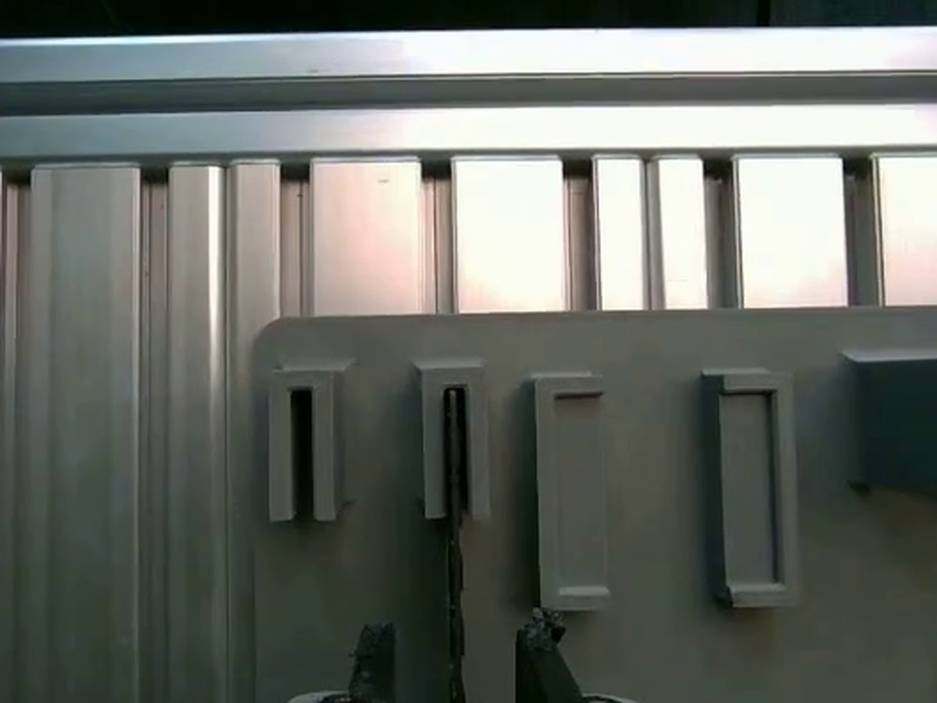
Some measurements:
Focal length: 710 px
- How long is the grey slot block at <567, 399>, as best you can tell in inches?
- About 2.3 inches, I think.
